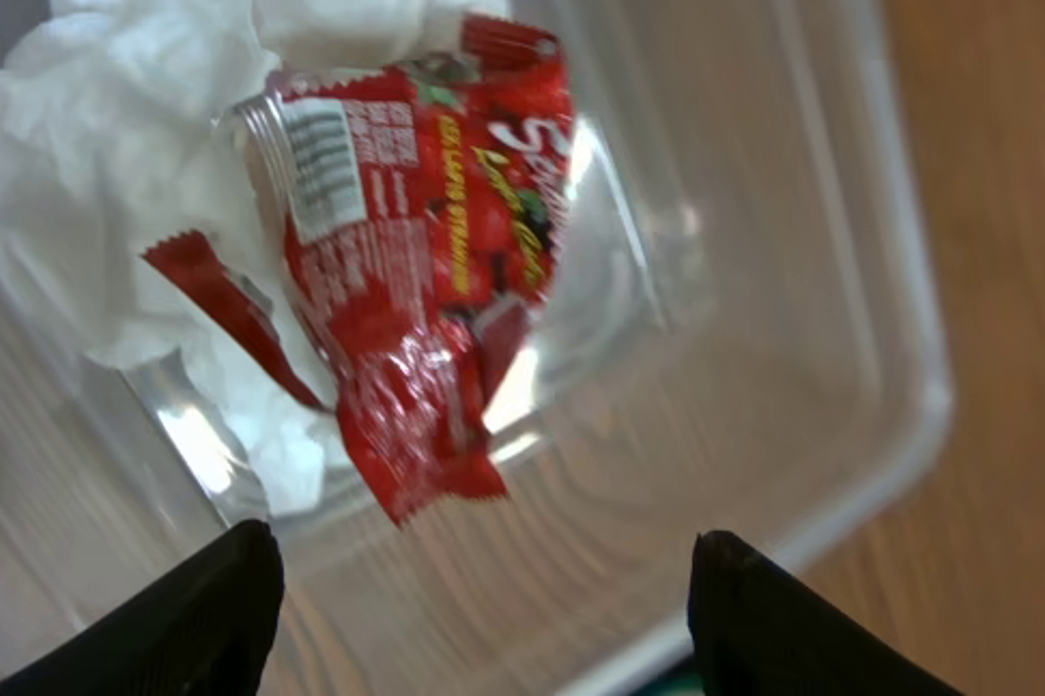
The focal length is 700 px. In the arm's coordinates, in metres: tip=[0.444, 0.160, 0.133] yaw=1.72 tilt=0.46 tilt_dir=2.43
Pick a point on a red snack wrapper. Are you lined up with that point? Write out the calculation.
Red snack wrapper: pixel (424, 288)
Going straight down, the gripper lands at: (359, 385)
Error right in the picture: about 0.018 m
Error up in the picture: about 0.025 m
Picture right, in the arm's axes = (cos(yaw), sin(yaw)) = (cos(1.72), sin(1.72)) = (-0.149, 0.989)
Picture up, in the arm's axes = (-sin(yaw), cos(yaw)) = (-0.989, -0.149)
Move = error right * picture right + error up * picture up = 0.018 * (-0.149, 0.989) + 0.025 * (-0.989, -0.149) = (-0.027, 0.014) m
New position = tip + move = (0.444, 0.160) + (-0.027, 0.014) = (0.417, 0.174) m
Length of the move = sqrt((-0.027)^2 + 0.014^2) = 0.030 m
Lined up (within 0.02 m)? 0.030 >= 0.02, so no
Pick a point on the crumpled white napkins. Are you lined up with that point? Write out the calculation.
Crumpled white napkins: pixel (123, 162)
Going straight down, the gripper lands at: (359, 385)
Error right in the picture: about -0.052 m
Error up in the picture: about 0.056 m
Picture right, in the arm's axes = (cos(yaw), sin(yaw)) = (cos(1.72), sin(1.72)) = (-0.149, 0.989)
Picture up, in the arm's axes = (-sin(yaw), cos(yaw)) = (-0.989, -0.149)
Move = error right * picture right + error up * picture up = -0.052 * (-0.149, 0.989) + 0.056 * (-0.989, -0.149) = (-0.048, -0.060) m
New position = tip + move = (0.444, 0.160) + (-0.048, -0.060) = (0.396, 0.100) m
Length of the move = sqrt((-0.048)^2 + (-0.060)^2) = 0.077 m
Lined up (within 0.02 m)? 0.077 >= 0.02, so no
